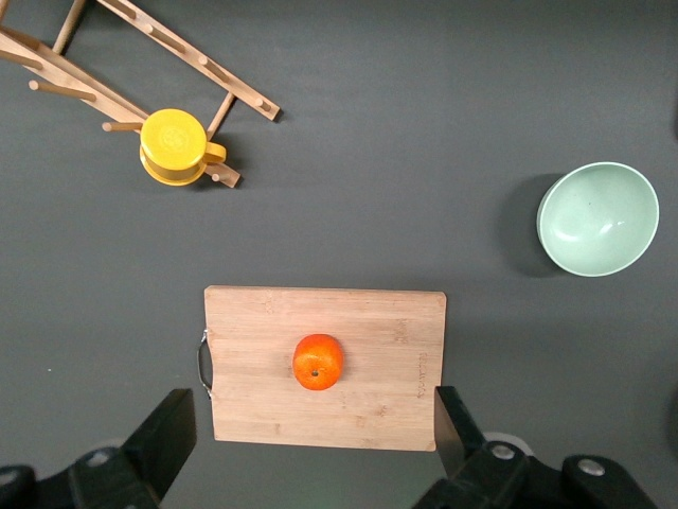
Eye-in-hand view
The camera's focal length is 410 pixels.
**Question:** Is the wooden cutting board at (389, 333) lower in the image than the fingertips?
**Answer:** No.

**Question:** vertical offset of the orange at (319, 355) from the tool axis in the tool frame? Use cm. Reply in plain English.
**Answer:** The gripper's vertical error to the orange at (319, 355), expressed in its own frame, is 9.1 centimeters down.

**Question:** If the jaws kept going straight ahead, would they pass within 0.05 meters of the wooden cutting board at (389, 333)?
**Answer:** No

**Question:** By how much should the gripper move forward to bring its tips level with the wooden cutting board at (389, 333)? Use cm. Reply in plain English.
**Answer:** Looking down the gripper's axis, the fingertips are behind the wooden cutting board at (389, 333) by 39.4 centimeters.

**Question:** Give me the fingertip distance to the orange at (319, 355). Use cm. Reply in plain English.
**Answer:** The gap between the jaw tips and the orange at (319, 355) is about 36.2 centimeters.

